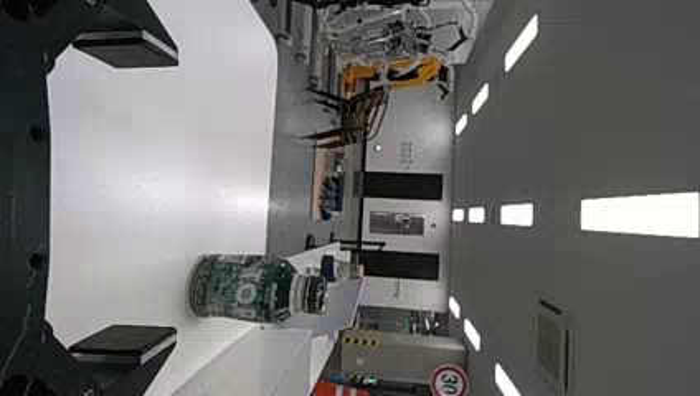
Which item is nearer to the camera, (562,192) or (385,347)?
(562,192)

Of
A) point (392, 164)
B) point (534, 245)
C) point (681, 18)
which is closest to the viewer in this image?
point (681, 18)

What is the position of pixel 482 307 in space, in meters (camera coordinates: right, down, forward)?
(2.451, 2.060, 6.589)

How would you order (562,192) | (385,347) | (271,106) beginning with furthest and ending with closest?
(385,347) → (562,192) → (271,106)

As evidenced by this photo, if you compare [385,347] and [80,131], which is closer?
[80,131]

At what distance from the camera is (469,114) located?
875.1 cm

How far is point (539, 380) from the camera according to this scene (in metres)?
3.994

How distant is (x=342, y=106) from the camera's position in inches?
156.38

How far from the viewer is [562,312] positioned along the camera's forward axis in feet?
11.612

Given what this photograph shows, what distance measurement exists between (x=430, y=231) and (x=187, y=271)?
10.246m

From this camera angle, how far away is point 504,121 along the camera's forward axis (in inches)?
234.13

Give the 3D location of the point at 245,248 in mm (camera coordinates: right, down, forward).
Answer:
(-147, 72, 499)

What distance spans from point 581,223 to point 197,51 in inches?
142.09

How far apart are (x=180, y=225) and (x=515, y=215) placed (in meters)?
5.418

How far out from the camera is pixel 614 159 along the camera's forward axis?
2.836 metres

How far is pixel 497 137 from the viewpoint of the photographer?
20.508 feet

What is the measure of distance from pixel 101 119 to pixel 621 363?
136.68 inches

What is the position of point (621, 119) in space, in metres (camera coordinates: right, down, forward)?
(2.136, -0.609, 2.787)

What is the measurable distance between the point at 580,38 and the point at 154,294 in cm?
441.9

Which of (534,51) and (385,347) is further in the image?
(385,347)

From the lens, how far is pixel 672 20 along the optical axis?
233.0 centimetres

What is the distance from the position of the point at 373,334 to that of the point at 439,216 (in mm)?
3847

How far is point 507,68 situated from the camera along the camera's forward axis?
5.819 m
